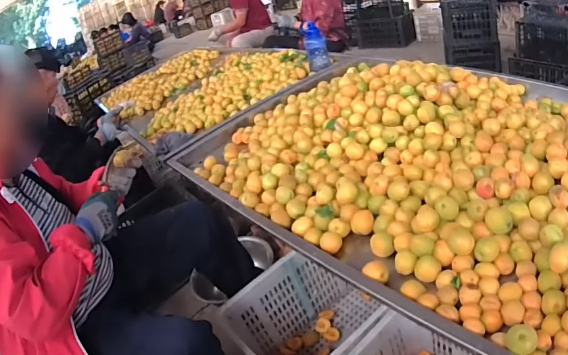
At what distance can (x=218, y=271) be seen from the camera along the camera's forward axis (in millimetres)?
1176

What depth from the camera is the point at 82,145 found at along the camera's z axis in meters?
1.660

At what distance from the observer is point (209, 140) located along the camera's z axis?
1576 millimetres

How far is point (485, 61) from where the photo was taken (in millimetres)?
2349

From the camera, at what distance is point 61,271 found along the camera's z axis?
2.345ft

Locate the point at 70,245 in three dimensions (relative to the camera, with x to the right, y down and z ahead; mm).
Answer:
(-434, 117, 740)

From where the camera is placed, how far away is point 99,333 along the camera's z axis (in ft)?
2.535

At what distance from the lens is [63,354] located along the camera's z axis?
71.7 cm

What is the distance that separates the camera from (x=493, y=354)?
20.23 inches

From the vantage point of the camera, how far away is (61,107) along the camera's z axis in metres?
2.756
